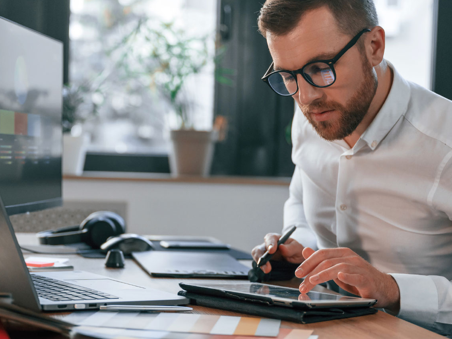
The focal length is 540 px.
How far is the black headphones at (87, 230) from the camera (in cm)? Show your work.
Edges: (41, 244), (119, 215)
Actual span: about 23.5 cm
Span in pixels = sqrt((119 - 41)^2 + (244 - 215)^2) = 83 px
Distance = focal length * actual span / span in pixels = 540 * 23.5 / 83 = 152.9 cm
